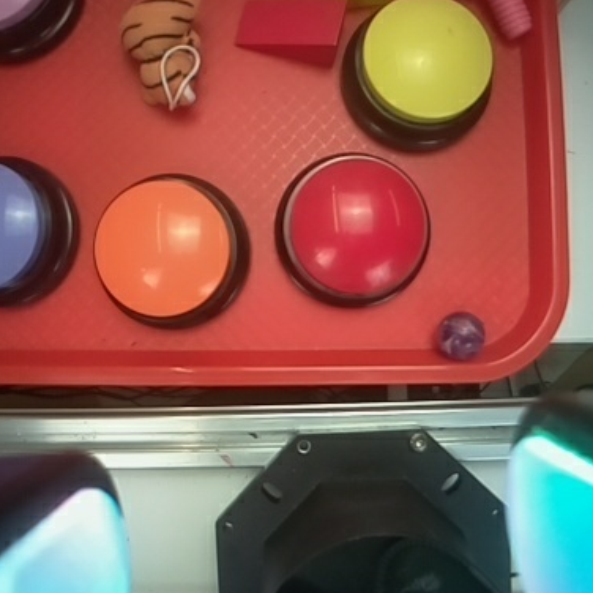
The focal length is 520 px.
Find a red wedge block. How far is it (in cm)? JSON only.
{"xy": [294, 30], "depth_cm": 28.9}
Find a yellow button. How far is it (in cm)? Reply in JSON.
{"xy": [425, 59], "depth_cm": 26.5}
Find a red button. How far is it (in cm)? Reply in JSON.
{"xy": [355, 226], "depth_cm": 26.4}
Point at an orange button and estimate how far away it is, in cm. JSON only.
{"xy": [164, 248], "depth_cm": 25.6}
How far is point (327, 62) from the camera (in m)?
0.29
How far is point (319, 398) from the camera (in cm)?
29.6
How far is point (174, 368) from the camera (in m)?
0.28
